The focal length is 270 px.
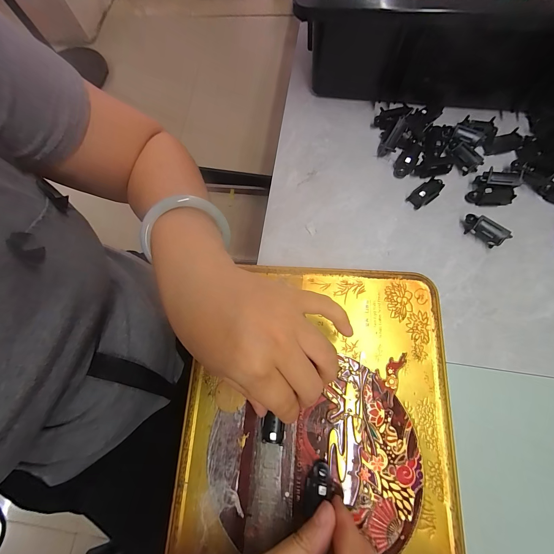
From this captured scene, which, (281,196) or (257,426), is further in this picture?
(281,196)

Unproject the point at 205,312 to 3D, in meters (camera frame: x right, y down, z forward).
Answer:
(-0.041, 0.020, 0.153)

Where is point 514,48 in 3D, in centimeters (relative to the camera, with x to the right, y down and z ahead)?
(18.6, -17.9, 20.9)

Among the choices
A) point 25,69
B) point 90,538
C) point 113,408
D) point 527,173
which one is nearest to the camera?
point 25,69

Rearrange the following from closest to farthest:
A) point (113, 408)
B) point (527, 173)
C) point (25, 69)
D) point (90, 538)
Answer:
point (25, 69)
point (527, 173)
point (113, 408)
point (90, 538)

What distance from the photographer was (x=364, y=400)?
0.643 feet

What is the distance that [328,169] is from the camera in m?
0.271

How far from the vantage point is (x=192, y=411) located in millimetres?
200

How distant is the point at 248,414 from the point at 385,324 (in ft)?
0.411

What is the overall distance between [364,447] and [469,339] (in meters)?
0.122

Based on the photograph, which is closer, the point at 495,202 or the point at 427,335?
the point at 427,335

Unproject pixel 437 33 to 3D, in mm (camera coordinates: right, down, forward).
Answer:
(124, -187, 205)

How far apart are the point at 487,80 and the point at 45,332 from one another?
1.399 ft

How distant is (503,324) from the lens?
0.716 feet

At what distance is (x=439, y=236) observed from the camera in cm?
24.4

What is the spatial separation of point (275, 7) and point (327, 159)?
193.8cm

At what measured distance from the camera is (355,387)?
19.9 cm

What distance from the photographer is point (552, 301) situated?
0.720 feet

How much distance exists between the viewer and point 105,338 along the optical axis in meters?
0.300

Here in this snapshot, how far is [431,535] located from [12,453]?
0.297 metres

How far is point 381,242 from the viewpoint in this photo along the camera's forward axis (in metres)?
0.244

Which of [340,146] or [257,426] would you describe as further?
[340,146]

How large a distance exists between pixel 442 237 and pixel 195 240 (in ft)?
0.710
